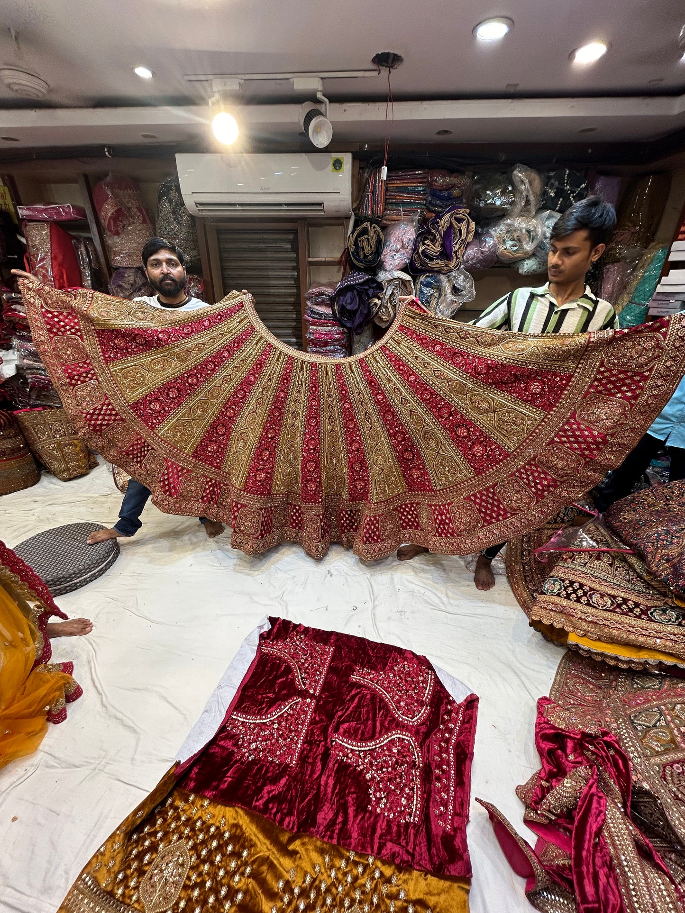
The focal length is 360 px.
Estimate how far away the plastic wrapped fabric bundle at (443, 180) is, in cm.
262.5
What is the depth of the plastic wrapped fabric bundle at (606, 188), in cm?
259.0
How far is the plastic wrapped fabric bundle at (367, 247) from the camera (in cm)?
270.1
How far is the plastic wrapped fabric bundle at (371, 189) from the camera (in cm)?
264.5
